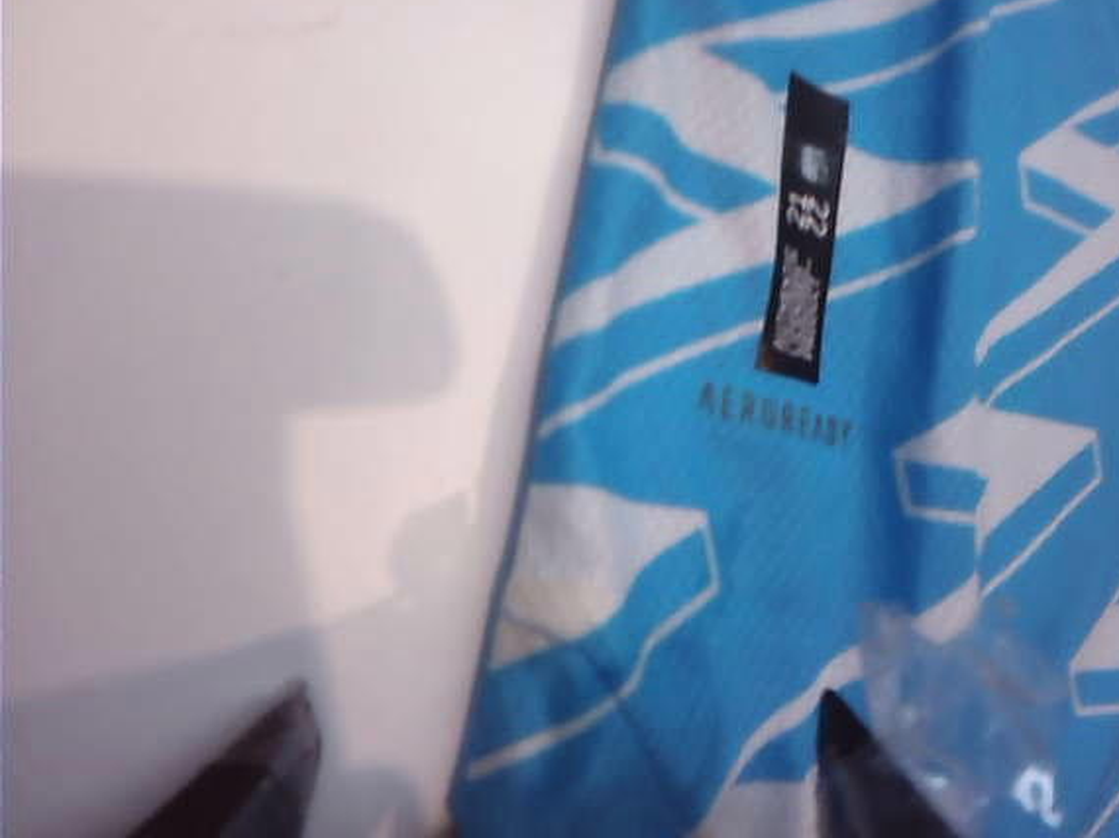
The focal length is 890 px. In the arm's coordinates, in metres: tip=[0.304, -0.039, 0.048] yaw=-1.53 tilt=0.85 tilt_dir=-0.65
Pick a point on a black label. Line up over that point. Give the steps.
Black label: at (801, 226)
Going straight down, the gripper lands at: (461, 681)
Offset right in the image ≈ 0.055 m
Offset up in the image ≈ 0.068 m
Image right, in the arm's axes = (cos(yaw), sin(yaw)) = (cos(-1.53), sin(-1.53)) = (0.041, -0.999)
Image up, in the arm's axes = (-sin(yaw), cos(yaw)) = (0.999, 0.041)
Move = offset right × image right + offset up × image up = 0.055 × (0.041, -0.999) + 0.068 × (0.999, 0.041) = (0.070, -0.052) m
Target = tip + move = (0.304, -0.039) + (0.070, -0.052) = (0.374, -0.091) m
Distance to move = √(0.070² + (-0.052)²) = 0.087 m
Lined up to begin with (within 0.02 m)? 0.087 ≥ 0.02, so no
